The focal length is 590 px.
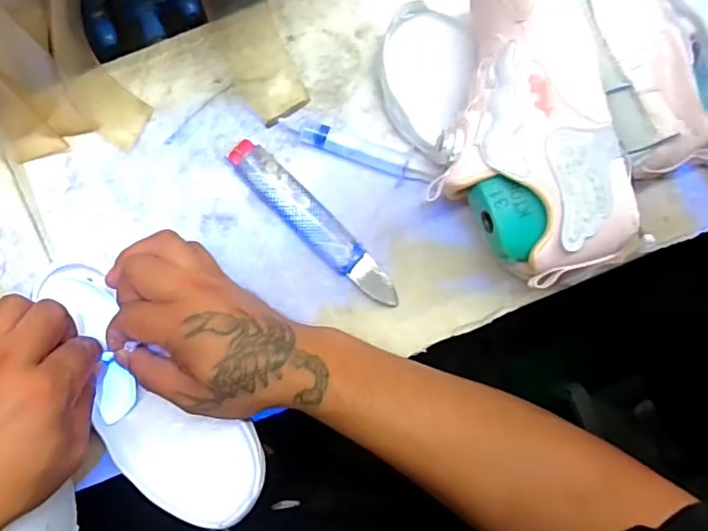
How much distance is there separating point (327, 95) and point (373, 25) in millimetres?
67

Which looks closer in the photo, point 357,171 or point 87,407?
point 87,407

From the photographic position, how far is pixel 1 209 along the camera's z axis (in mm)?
413

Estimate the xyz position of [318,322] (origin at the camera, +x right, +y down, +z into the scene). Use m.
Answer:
(-0.028, 0.042, 0.434)

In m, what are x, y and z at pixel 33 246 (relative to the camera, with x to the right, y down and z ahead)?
(-0.244, -0.015, 0.414)

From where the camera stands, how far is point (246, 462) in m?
0.390

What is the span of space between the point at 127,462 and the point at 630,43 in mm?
440

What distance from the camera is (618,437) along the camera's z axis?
3.635ft

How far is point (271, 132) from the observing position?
0.447 m

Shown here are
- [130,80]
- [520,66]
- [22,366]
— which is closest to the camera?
[22,366]

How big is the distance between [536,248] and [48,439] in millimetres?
311

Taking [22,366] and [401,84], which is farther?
[401,84]

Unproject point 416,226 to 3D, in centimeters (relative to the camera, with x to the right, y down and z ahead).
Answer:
(4.4, -2.9, 45.8)

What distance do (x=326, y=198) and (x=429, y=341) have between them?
0.132m

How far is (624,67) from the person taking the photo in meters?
0.423

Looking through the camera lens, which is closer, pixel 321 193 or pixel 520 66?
pixel 520 66

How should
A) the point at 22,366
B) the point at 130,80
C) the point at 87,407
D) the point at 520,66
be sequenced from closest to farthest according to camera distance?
the point at 22,366, the point at 87,407, the point at 520,66, the point at 130,80

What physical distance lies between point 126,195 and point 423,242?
0.228m

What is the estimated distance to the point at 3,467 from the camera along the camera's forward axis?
0.931 ft

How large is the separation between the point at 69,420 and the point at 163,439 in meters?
0.089

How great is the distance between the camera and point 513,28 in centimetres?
39.5

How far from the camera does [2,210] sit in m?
0.413

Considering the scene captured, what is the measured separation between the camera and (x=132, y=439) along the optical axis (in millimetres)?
388
